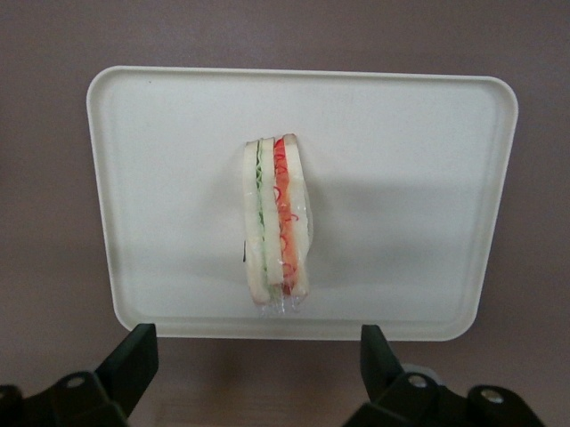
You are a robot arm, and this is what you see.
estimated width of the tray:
26.9 centimetres
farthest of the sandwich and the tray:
the tray
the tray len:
37.9 centimetres
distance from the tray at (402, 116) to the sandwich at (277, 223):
15.4 centimetres
